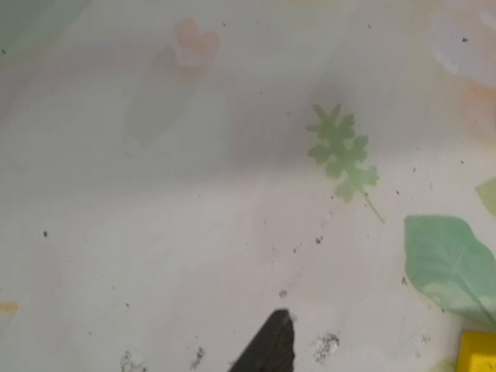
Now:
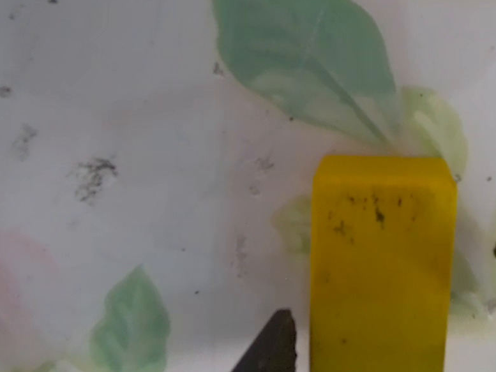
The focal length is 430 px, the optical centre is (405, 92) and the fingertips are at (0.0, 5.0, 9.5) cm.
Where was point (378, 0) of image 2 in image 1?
[495, 242]
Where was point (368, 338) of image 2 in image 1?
out of view
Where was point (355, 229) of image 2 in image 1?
out of view
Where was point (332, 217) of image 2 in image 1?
out of view
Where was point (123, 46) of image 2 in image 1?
[353, 268]
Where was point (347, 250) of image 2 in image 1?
out of view
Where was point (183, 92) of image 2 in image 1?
[383, 294]
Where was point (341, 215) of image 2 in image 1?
out of view
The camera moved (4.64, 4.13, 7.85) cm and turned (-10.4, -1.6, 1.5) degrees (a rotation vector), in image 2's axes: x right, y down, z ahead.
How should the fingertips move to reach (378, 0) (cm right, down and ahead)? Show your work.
Match in image 1: (495, 242)
Lens distortion: small, but non-square pixels can throw off triangulation
Depth by eye: about 9.3 cm
Right of the camera = (x - centre x) * depth / focal length = (378 - 405) * 9.3 / 430 = -0.6 cm
Down from the camera = (y - centre y) * depth / focal length = (0 - 92) * 9.3 / 430 = -2.0 cm
Offset = (right, down, depth) - fingertips = (-0.6, -2.0, 9.3) - (0.0, 5.0, 9.5) = (-0.6, -7.0, -0.2) cm
Would the fingertips close on that exact spot? no
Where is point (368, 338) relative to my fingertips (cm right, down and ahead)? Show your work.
Match in image 1: out of view, so can't triangulate
Depth by eye: about 8.6 cm
Right of the camera: about -0.7 cm
Down from the camera: about 4.6 cm
Offset = (right, down, depth) - fingertips = (-0.7, 4.6, 8.6) - (0.0, 5.0, 9.5) = (-0.7, -0.4, -0.9) cm
Would the fingertips close on that exact spot? yes
